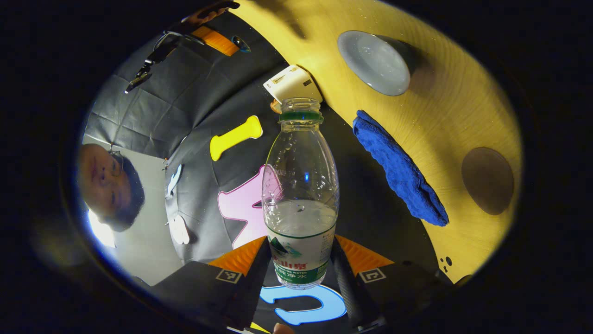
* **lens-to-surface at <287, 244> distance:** 9.5 centimeters.
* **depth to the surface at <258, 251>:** 10.6 centimeters.
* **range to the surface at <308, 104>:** 9.5 centimeters.
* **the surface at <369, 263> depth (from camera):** 7.7 centimeters.
